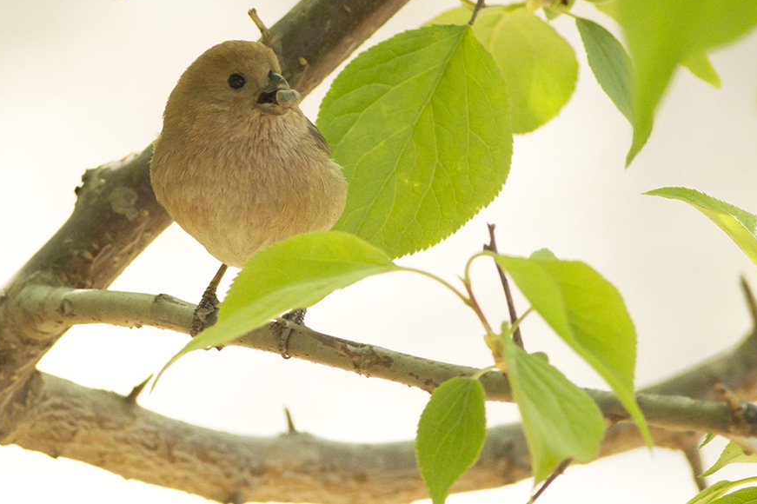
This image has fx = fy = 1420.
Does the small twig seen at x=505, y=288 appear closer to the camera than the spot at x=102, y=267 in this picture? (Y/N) Y
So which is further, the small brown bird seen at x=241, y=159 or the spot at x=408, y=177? small brown bird seen at x=241, y=159
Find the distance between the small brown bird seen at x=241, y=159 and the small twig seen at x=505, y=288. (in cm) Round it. 13
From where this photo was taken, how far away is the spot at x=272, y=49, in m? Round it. 0.44
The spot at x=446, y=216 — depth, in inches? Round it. 14
